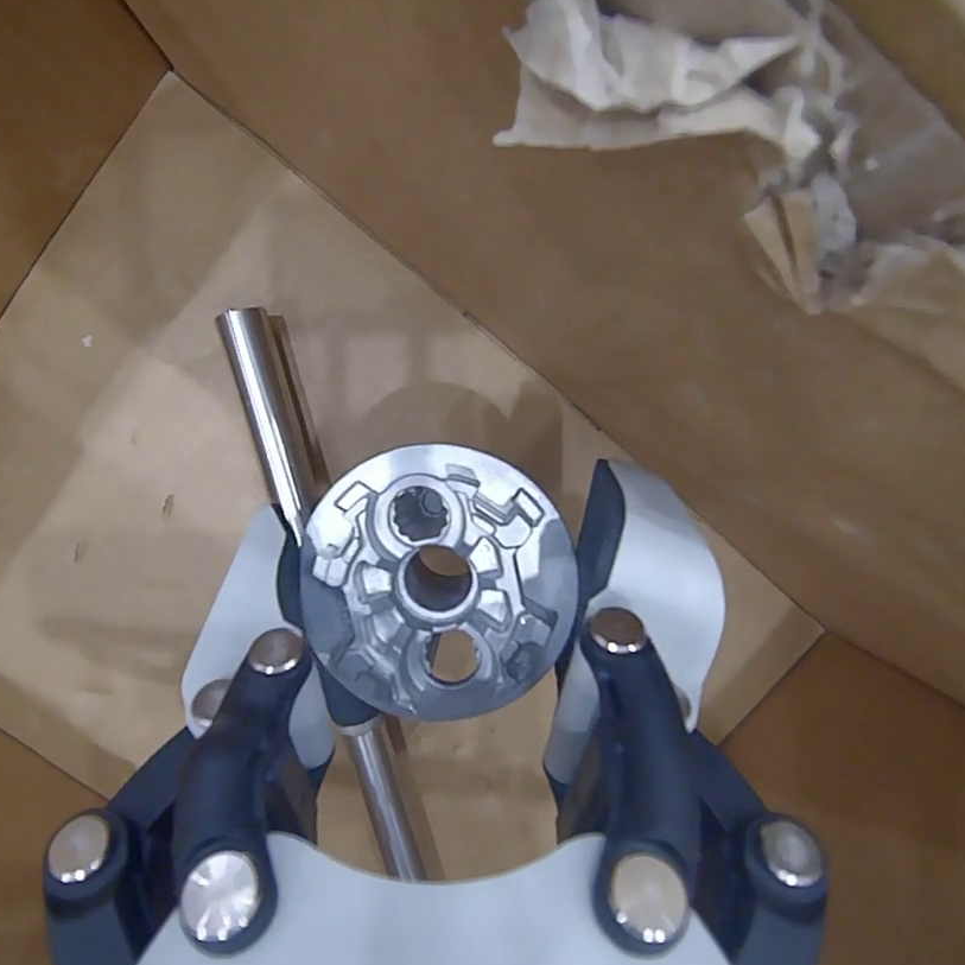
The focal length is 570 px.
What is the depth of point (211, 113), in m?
0.168
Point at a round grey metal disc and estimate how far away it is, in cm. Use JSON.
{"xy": [407, 533], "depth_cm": 10.8}
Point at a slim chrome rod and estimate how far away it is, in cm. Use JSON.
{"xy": [259, 350], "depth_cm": 16.8}
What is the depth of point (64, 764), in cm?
20.4
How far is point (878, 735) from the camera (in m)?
0.172
